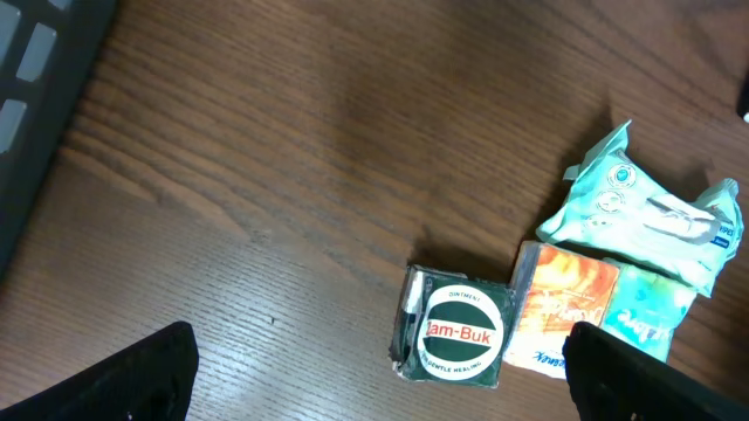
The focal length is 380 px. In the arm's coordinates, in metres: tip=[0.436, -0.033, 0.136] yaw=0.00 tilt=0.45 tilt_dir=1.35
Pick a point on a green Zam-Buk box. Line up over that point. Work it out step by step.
Green Zam-Buk box: pixel (457, 310)
Going straight down, the gripper lands at: (350, 260)
Offset right in the picture ≈ 0.059 m
Offset up in the picture ≈ -0.024 m
Picture right, in the arm's axes = (cos(yaw), sin(yaw)) = (cos(0.00), sin(0.00)) = (1.000, 0.000)
Picture up, in the arm's axes = (-sin(yaw), cos(yaw)) = (0.000, 1.000)
Move = offset right × picture right + offset up × picture up = 0.059 × (1.000, 0.000) + (-0.024) × (0.000, 1.000) = (0.059, -0.024) m
New position = tip + move = (0.436, -0.033) + (0.059, -0.024) = (0.495, -0.057) m
Length of the move = √(0.059² + (-0.024)²) = 0.064 m
Lined up already (within 0.02 m)? 0.064 ≥ 0.02, so no
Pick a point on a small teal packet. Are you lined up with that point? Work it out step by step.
Small teal packet: pixel (651, 298)
Going straight down, the gripper lands at: (350, 260)
Offset right in the picture ≈ 0.173 m
Offset up in the picture ≈ -0.018 m
Picture right, in the arm's axes = (cos(yaw), sin(yaw)) = (cos(0.00), sin(0.00)) = (1.000, 0.000)
Picture up, in the arm's axes = (-sin(yaw), cos(yaw)) = (0.000, 1.000)
Move = offset right × picture right + offset up × picture up = 0.173 × (1.000, 0.000) + (-0.018) × (0.000, 1.000) = (0.173, -0.018) m
New position = tip + move = (0.436, -0.033) + (0.173, -0.018) = (0.609, -0.051) m
Length of the move = √(0.173² + (-0.018)²) = 0.174 m
Lined up (within 0.02 m)? 0.174 ≥ 0.02, so no
